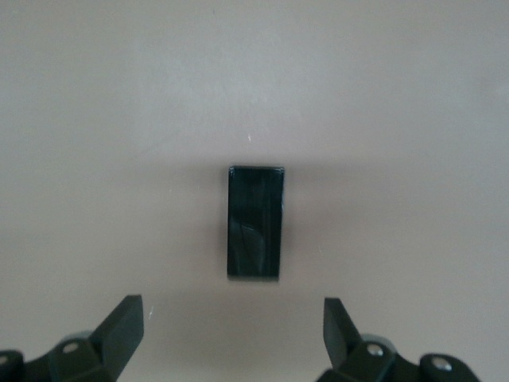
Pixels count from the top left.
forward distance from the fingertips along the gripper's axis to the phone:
236 mm
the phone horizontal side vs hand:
right
